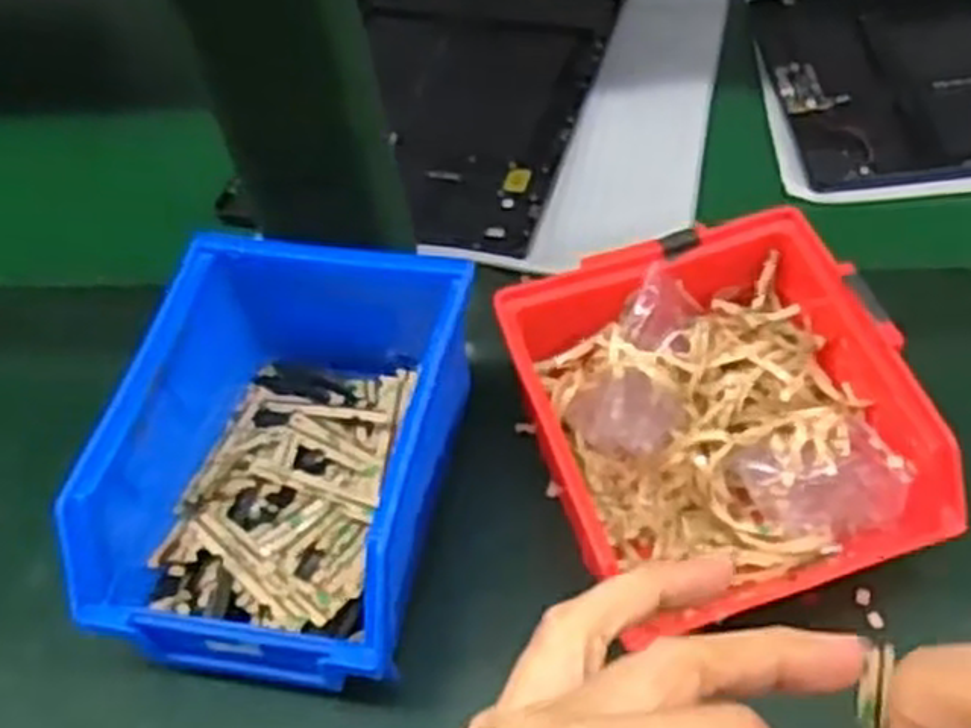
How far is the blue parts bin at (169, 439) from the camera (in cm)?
39.8
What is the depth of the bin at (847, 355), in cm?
39.6
